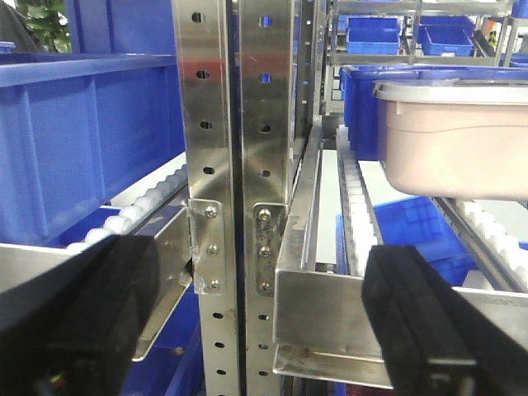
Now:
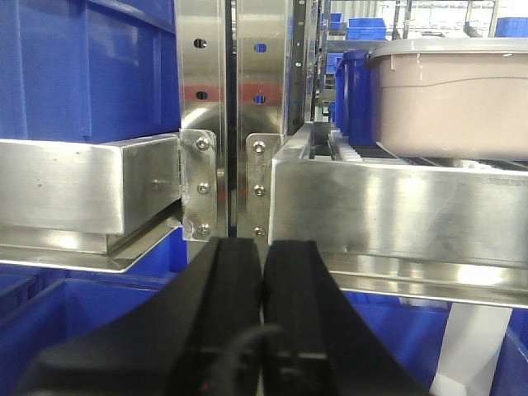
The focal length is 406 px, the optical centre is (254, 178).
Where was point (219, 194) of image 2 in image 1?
[226, 254]
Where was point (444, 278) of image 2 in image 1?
hidden
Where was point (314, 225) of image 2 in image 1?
[315, 328]
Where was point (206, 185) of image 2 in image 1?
[215, 247]
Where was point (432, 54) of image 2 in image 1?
[436, 103]
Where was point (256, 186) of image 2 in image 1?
[263, 248]
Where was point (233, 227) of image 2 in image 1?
[241, 282]
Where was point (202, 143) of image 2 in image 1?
[210, 212]
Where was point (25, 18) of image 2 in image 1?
[35, 112]
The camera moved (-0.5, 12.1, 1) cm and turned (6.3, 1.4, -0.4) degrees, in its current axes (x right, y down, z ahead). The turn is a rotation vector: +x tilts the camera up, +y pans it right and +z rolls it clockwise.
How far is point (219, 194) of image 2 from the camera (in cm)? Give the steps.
Same point in image 1: (226, 254)
Lens distortion: small
With the camera's turn undone = (226, 254) rotated by (-6.3, -1.4, 0.4) degrees = (214, 301)
Parallax in y = 301 − 194 = 107 px
Pixels from centre = 301 − 178 = 123 px
Depth = (focal length × move down − pixels from centre × move ahead) / parallax = (406 × 12.1 − 123 × 1) / 107 = (4912.6 − 123) / 107 = 4789.6 / 107 = 44.8 cm
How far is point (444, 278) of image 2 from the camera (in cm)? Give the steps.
Same point in image 1: hidden, so can't triangulate
Estimated depth ≈ 32.1 cm
